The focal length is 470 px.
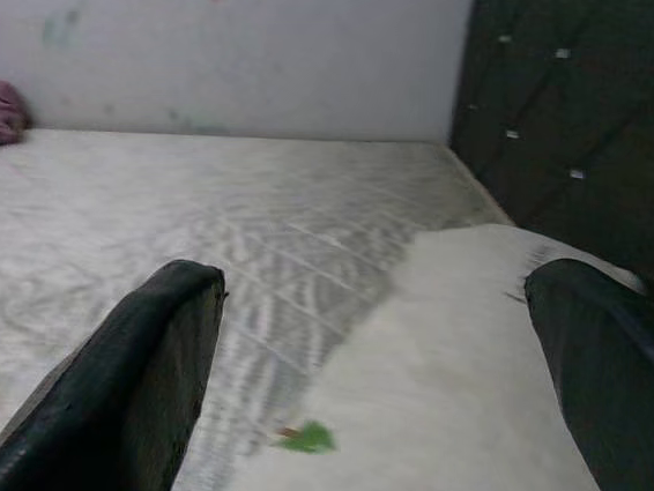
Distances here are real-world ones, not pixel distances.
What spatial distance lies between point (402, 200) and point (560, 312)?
101.0 cm

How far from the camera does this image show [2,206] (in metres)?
0.972

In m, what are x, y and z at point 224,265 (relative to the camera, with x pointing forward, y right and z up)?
(0.816, -0.174, -0.034)

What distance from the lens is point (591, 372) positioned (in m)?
0.080

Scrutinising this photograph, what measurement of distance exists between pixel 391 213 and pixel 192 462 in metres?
0.666

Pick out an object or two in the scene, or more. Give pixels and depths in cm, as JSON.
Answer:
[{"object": "pillow", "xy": [435, 402], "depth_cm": 37.5}]

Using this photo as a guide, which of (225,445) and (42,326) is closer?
(225,445)

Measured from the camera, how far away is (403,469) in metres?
0.335

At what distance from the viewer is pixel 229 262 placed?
0.824 meters

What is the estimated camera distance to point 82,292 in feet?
2.417

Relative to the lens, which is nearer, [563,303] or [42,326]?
[563,303]

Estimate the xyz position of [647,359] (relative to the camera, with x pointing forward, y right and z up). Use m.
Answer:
(0.066, 0.046, -0.016)

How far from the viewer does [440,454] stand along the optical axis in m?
0.338

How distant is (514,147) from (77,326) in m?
0.873

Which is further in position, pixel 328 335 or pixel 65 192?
pixel 65 192

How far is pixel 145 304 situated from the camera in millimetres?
76

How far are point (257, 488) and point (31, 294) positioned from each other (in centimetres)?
55.4

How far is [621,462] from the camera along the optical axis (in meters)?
0.072
